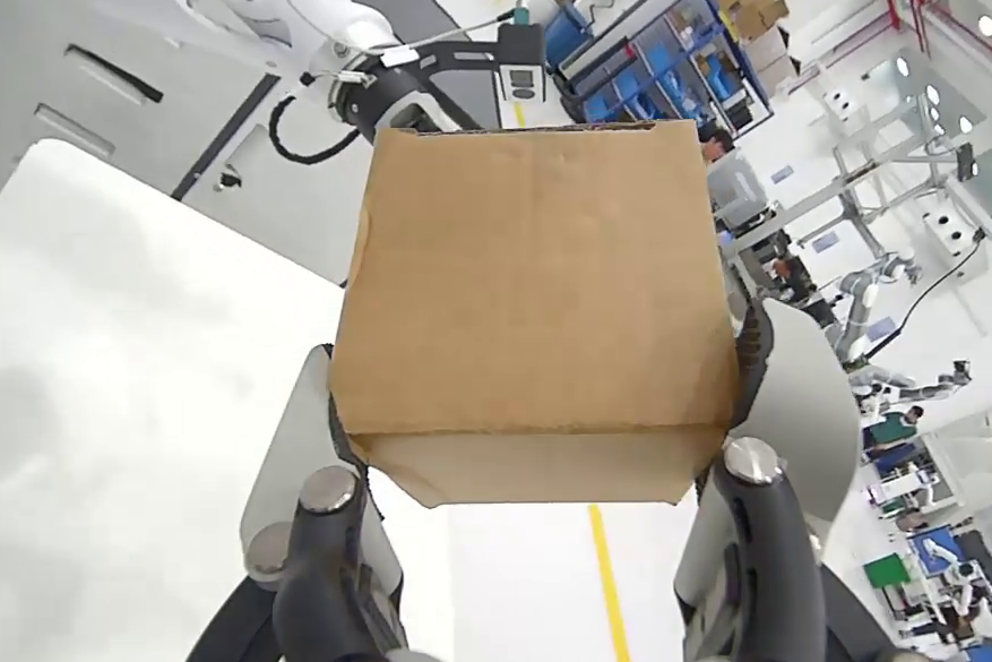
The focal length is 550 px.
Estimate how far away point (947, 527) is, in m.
6.523
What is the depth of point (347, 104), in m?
0.384
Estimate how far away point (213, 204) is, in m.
0.984
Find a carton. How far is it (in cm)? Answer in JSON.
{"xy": [536, 298], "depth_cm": 10.8}
